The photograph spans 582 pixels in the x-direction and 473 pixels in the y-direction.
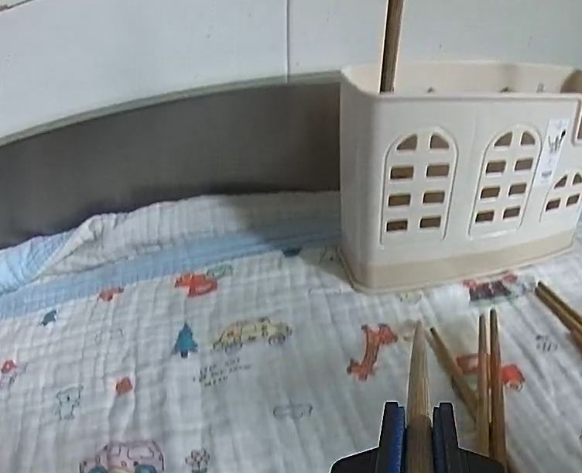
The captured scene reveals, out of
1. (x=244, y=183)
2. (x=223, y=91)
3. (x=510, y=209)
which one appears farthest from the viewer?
(x=244, y=183)

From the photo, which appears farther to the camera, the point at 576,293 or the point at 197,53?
the point at 197,53

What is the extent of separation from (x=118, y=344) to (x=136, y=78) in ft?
0.680

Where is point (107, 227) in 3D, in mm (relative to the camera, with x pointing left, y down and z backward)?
(151, -11, -370)

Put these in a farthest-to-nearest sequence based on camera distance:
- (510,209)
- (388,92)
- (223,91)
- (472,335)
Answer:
(223,91) → (510,209) → (472,335) → (388,92)

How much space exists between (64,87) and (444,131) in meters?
0.304

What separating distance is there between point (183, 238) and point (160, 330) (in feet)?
0.300

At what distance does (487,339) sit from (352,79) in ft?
0.584

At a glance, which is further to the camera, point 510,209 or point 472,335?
point 510,209

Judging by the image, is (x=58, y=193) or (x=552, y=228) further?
(x=58, y=193)

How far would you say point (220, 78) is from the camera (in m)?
0.381

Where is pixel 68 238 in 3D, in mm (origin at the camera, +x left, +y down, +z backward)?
(189, -4, -370)

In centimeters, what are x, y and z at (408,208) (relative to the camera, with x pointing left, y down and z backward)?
(-7.2, -1.8, -29.0)

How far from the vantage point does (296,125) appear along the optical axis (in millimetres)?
386

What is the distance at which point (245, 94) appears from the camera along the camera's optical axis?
366 millimetres

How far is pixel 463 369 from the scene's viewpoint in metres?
0.259

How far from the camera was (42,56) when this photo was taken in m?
0.336

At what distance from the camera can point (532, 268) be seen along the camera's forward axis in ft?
1.080

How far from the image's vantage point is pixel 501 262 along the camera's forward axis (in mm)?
328

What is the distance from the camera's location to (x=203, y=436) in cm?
24.1

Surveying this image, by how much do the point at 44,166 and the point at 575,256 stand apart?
1.468 ft

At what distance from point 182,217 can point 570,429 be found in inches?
12.38

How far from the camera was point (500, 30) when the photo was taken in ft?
1.270
